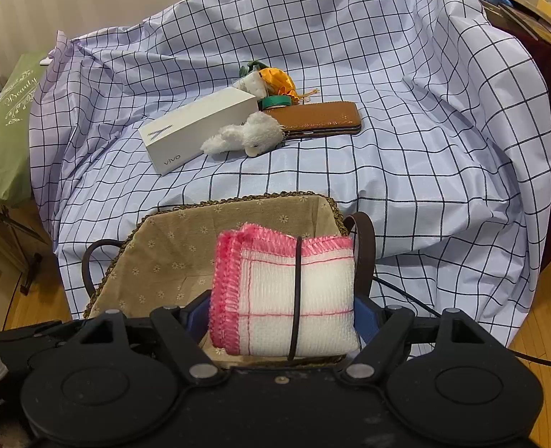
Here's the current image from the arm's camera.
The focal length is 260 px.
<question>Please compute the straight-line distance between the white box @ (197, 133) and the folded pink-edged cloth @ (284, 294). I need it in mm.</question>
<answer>325 millimetres</answer>
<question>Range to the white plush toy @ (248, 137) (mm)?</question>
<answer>324 millimetres</answer>
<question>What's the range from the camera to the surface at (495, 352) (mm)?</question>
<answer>48 millimetres</answer>
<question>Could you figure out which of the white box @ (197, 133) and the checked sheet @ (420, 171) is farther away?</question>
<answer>the white box</answer>
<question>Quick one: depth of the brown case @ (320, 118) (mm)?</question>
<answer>364 millimetres</answer>
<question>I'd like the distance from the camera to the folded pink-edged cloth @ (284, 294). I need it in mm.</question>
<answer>115 millimetres</answer>
